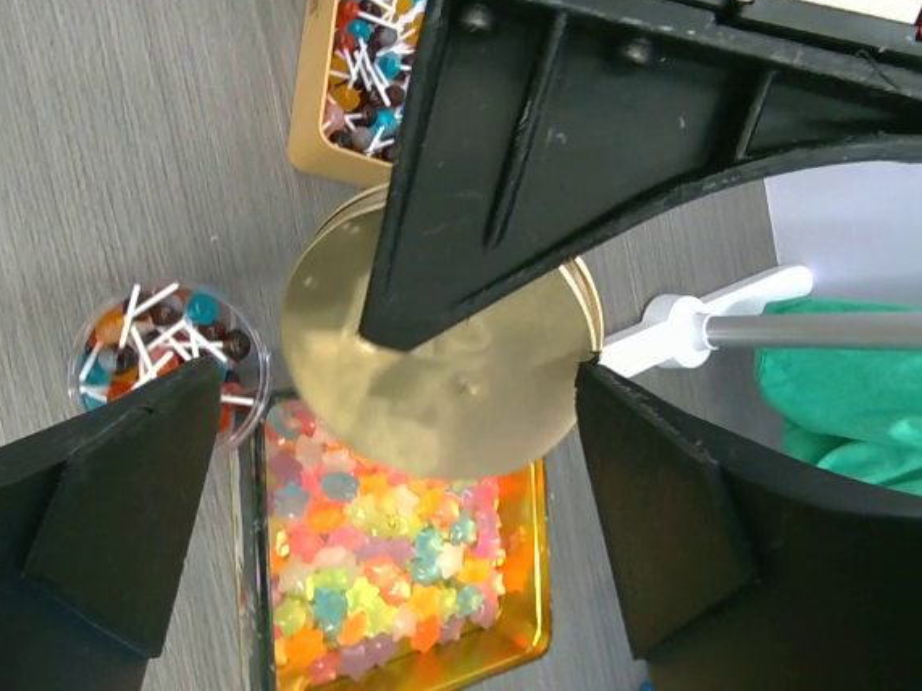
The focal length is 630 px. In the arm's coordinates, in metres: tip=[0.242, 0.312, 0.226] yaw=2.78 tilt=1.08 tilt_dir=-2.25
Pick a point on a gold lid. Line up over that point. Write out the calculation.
Gold lid: at (472, 404)
Going straight down, the gripper lands at: (367, 378)
Gap right in the image: about 0.023 m
Gap up in the image: about -0.006 m
Image right, in the arm's axes = (cos(yaw), sin(yaw)) = (cos(2.78), sin(2.78)) = (-0.935, 0.354)
Image up, in the arm's axes = (-sin(yaw), cos(yaw)) = (-0.354, -0.935)
Move = gap right * image right + gap up * image up = 0.023 * (-0.935, 0.354) + (-0.006) * (-0.354, -0.935) = (-0.019, 0.014) m
Target = tip + move = (0.242, 0.312) + (-0.019, 0.014) = (0.223, 0.326) m
Distance to move = sqrt((-0.019)^2 + 0.014^2) = 0.024 m
Lined up already (within 0.02 m)? 0.024 >= 0.02, so no
